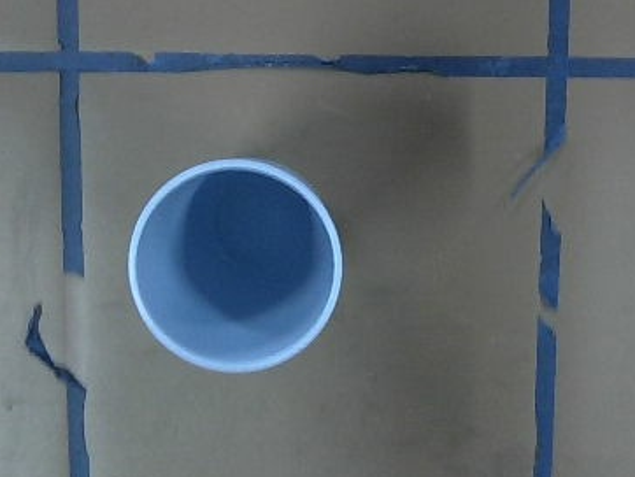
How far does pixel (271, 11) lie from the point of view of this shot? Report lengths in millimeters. 382 millimeters.
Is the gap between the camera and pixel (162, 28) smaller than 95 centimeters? Yes.
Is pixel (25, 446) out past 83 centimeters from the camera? No.
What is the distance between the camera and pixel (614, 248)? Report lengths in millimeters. 397 millimeters.
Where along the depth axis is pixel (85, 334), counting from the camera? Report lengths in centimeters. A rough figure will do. 41 centimeters.
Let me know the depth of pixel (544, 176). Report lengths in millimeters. 392 millimeters.
